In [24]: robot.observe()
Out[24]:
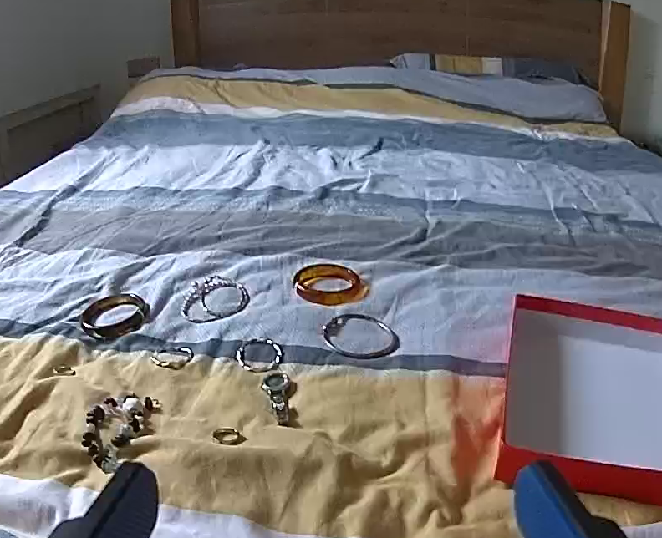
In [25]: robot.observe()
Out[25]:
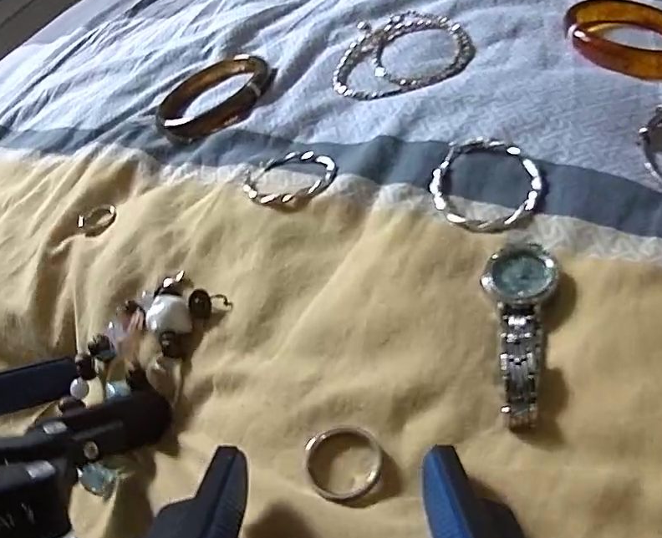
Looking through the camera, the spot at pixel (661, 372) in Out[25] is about 0.116 meters away.
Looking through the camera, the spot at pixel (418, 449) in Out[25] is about 0.122 meters away.
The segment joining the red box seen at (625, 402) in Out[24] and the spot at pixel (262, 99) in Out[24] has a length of 1.457 meters.
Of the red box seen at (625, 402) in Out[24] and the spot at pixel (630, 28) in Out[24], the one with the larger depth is the spot at pixel (630, 28) in Out[24].
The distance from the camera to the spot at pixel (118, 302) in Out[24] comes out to 0.538 meters.
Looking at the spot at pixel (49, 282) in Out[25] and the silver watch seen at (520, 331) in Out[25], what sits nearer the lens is the silver watch seen at (520, 331) in Out[25].
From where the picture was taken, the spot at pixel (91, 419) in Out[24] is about 0.354 meters away.
